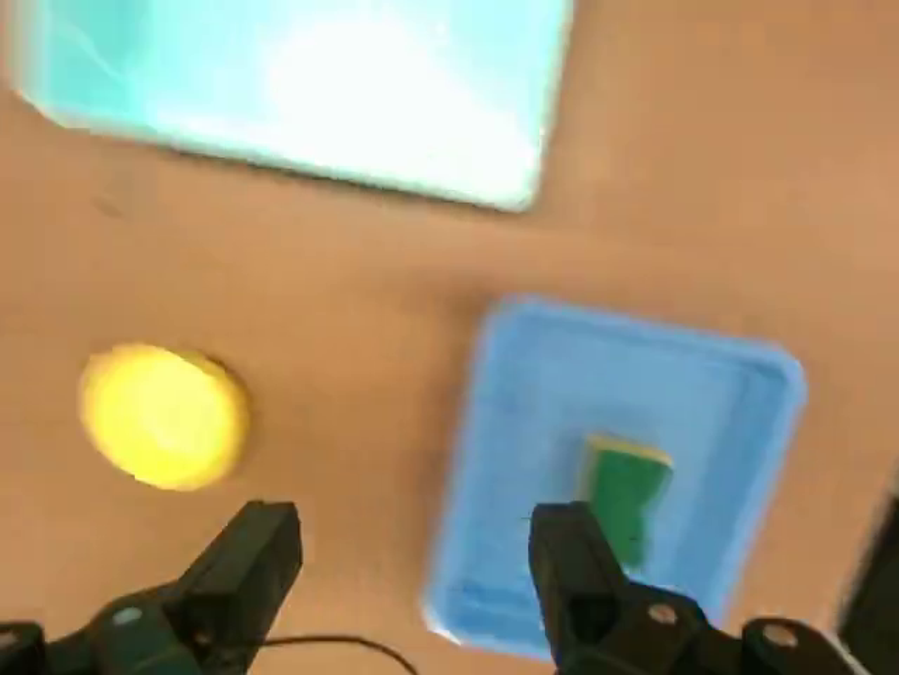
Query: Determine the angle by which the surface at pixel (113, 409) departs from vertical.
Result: Around 33 degrees.
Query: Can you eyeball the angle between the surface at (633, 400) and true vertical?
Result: Around 89 degrees.
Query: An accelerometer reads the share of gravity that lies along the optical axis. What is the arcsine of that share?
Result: Around 76 degrees.
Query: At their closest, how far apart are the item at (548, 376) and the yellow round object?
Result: Around 18.1 cm.
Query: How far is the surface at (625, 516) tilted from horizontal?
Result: Around 11 degrees.
